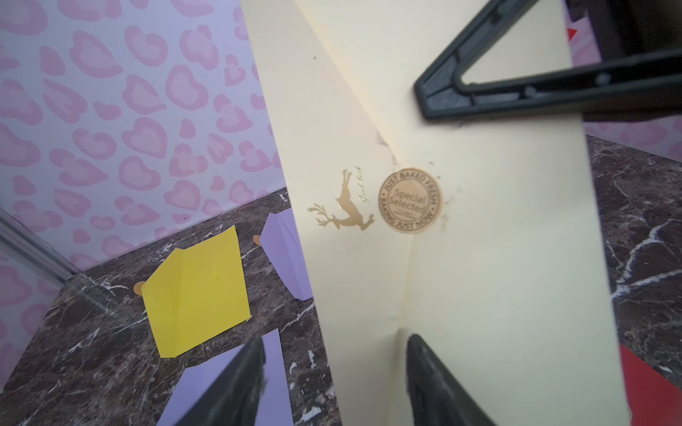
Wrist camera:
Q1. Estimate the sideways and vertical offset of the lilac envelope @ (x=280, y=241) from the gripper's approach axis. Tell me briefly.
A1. It's 3.9 in left and 6.2 in down.

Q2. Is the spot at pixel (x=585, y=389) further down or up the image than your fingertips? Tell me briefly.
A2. The spot at pixel (x=585, y=389) is further down in the image.

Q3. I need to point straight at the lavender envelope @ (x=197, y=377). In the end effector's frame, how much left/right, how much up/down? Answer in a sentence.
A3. It's 6.9 in left and 9.0 in down in the gripper's frame.

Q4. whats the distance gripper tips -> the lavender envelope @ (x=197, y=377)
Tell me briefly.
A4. Around 12.3 in to the lavender envelope @ (x=197, y=377).

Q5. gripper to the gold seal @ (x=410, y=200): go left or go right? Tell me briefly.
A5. Right for the gold seal @ (x=410, y=200).

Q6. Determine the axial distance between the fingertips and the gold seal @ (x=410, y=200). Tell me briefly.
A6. Close to 1.0 in.

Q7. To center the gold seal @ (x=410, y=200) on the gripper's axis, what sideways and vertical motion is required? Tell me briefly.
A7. The gripper should go 1.2 in right and 1.9 in up.

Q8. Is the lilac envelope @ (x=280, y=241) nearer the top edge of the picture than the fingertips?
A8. Yes.

